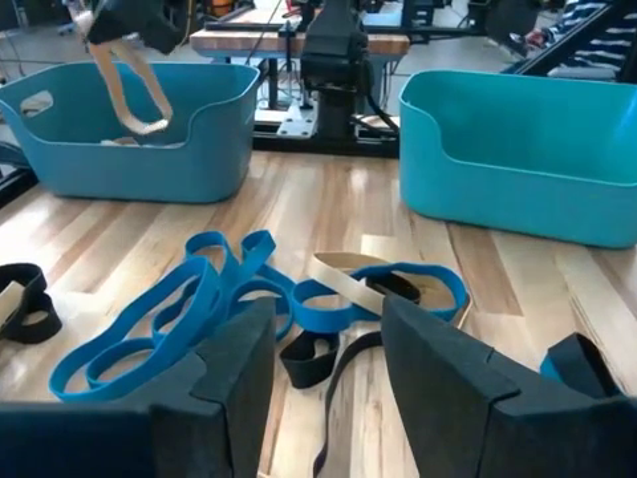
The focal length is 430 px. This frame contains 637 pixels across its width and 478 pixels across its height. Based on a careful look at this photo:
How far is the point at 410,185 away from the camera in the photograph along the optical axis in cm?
46.8

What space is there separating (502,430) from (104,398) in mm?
260

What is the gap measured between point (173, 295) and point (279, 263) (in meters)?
0.101

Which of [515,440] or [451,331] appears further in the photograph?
[451,331]

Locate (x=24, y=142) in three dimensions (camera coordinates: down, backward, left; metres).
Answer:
(-0.103, -0.442, 0.316)

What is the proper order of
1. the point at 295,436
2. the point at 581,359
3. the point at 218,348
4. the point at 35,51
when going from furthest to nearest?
1. the point at 35,51
2. the point at 581,359
3. the point at 295,436
4. the point at 218,348

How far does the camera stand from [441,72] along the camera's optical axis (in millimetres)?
553

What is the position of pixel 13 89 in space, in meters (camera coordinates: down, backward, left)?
(-0.169, -0.464, 0.344)

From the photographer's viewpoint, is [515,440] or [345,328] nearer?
[515,440]

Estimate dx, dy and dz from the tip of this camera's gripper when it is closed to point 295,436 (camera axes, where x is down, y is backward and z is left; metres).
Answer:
(0.099, -0.147, 0.018)

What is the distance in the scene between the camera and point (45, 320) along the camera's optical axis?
0.305 m

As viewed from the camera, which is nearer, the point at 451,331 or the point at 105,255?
the point at 451,331

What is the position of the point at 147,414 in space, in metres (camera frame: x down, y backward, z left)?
(0.014, -0.034, 0.014)

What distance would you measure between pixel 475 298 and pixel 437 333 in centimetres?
31.0

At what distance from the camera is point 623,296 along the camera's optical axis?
1.241 feet

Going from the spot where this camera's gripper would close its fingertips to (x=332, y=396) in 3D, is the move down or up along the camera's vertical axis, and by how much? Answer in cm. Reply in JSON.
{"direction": "down", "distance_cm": 8.3}

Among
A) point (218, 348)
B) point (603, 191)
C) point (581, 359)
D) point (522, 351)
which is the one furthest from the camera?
point (603, 191)

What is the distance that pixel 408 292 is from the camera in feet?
1.143

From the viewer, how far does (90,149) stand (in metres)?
0.437

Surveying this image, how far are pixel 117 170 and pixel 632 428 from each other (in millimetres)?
490

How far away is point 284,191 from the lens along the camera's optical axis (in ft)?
1.717

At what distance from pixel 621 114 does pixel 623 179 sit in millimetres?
76

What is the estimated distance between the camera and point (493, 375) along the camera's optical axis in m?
0.067

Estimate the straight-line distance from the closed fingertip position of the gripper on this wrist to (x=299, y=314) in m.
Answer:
0.199

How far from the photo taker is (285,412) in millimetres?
270

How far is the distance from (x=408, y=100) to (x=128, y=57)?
12.74 inches

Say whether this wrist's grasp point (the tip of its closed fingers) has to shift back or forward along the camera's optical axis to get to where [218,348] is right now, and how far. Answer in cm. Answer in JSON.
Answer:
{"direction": "back", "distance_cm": 3.6}
